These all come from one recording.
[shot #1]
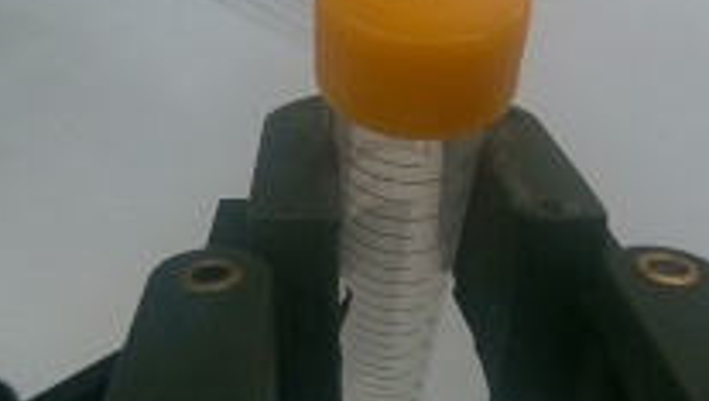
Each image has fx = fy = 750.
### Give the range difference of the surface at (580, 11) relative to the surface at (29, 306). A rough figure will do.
0.10 m

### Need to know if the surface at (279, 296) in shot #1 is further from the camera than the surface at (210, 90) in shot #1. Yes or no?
no

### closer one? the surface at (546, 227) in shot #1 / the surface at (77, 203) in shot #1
the surface at (546, 227) in shot #1

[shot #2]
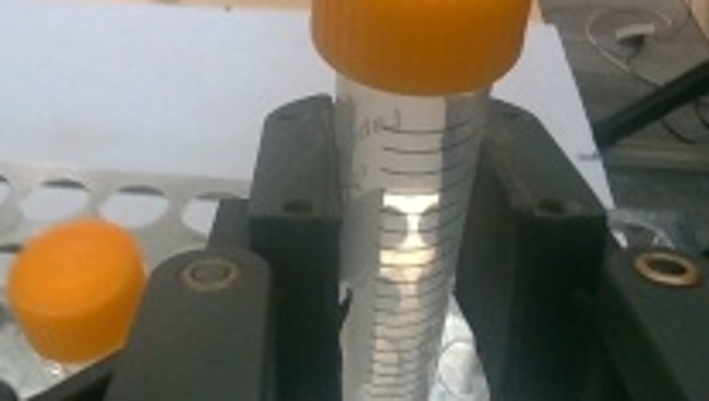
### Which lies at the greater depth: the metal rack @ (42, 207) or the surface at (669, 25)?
the surface at (669, 25)

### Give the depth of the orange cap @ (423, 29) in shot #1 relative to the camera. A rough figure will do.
0.06 m

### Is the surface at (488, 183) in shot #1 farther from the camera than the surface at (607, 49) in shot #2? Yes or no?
no

